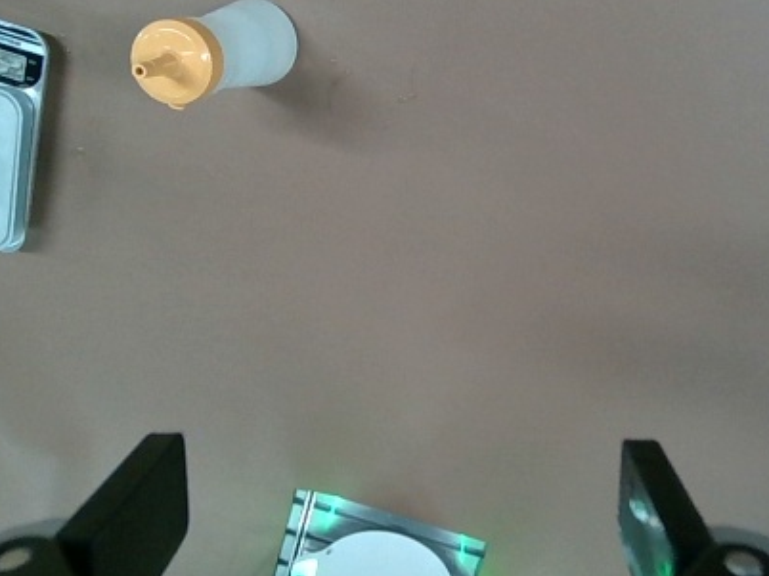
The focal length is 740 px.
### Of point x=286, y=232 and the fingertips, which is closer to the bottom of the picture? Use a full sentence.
The fingertips are nearer the bottom of the picture than point x=286, y=232.

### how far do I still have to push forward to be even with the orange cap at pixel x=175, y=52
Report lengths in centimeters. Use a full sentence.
The forward distance from the fingertips along the approach axis to the orange cap at pixel x=175, y=52 is 30.3 centimeters.

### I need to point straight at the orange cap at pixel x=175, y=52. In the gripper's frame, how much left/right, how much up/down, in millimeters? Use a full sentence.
Aligning the claw with the orange cap at pixel x=175, y=52 in gripper coordinates takes 159 millimeters left and 107 millimeters up.

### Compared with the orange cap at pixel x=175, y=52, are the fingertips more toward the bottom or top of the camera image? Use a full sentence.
The fingertips are nearer the bottom of the camera image than the orange cap at pixel x=175, y=52.

